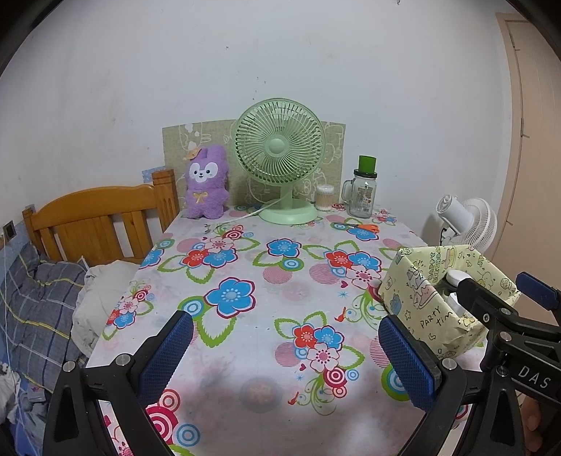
Q: what is distance between the point at x=310, y=392 and the point at x=121, y=192
[millimetres] No need to be exact.
A: 794
Q: what is distance between the point at x=116, y=344 and the point at x=314, y=132
[millimetres] No need to be exact.
A: 551
Q: what is distance between the point at x=317, y=88 and the point at x=240, y=160
[millimetres] No need to be exact.
A: 363
Q: From this vantage point, how far off is the point at x=396, y=160? [millimetres] No need to be exact.
A: 729
